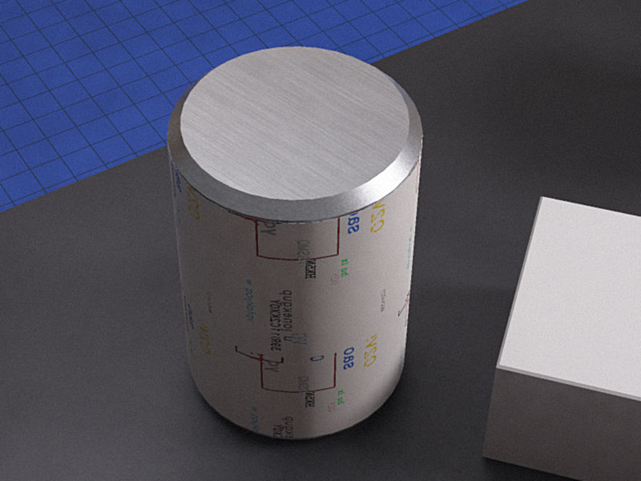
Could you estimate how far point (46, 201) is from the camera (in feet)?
1.760

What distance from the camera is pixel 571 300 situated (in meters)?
0.441

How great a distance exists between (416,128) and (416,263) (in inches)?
4.63

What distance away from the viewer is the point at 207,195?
389 millimetres

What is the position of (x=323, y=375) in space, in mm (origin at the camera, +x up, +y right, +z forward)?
(-42, 1, 434)

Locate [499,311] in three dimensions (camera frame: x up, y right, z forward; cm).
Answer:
(-2.5, 6.4, 50.1)

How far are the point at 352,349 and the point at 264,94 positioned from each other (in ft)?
0.269

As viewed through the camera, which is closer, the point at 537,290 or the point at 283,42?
the point at 537,290

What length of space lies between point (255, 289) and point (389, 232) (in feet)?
0.136

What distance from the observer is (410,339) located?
19.34 inches

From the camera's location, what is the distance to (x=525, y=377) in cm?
42.2

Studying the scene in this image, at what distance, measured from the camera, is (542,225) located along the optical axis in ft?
1.519

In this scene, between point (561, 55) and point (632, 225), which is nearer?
point (632, 225)

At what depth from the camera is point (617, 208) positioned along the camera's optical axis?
1.760 ft

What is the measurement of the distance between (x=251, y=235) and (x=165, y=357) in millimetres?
110

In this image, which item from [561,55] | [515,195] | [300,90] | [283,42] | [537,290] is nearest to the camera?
[300,90]

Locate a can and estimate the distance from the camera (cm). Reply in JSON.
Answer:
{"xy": [295, 236], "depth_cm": 38.7}

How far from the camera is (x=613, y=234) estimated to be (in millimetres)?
460
